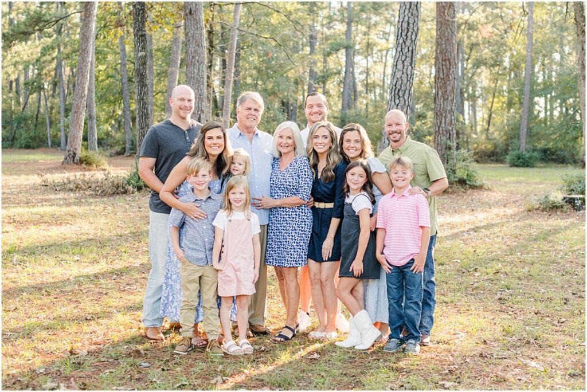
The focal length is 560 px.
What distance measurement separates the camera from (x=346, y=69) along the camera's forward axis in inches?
1417

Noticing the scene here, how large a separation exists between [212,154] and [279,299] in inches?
93.6

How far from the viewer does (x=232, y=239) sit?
4559 millimetres

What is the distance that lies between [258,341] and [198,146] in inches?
69.8

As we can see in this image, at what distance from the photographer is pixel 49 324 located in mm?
5203

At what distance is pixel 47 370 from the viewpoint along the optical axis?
4113 mm

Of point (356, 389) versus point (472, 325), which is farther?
point (472, 325)

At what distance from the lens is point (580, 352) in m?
4.53

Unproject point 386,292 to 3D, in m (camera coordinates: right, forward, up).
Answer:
(0.80, 4.80, -0.83)

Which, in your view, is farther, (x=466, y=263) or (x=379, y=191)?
(x=466, y=263)

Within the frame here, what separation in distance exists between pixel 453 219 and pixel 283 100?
23030mm

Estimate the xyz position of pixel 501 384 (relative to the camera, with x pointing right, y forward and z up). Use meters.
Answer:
(1.48, 3.94, -1.34)

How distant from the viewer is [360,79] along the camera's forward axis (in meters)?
47.4

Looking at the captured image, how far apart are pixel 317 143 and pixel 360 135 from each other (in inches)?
14.8

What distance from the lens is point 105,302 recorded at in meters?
5.99

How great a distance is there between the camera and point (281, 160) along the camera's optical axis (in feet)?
16.3

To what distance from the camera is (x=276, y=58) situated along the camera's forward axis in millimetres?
28172

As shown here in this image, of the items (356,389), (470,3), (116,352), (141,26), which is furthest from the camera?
(470,3)

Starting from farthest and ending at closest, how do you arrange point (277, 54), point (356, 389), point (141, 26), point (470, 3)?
point (470, 3) → point (277, 54) → point (141, 26) → point (356, 389)

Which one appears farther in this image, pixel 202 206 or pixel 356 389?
pixel 202 206

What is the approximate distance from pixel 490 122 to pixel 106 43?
29.2 meters

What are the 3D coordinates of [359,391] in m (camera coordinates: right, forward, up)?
(0.45, 3.76, -1.33)

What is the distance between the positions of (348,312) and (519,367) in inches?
81.6
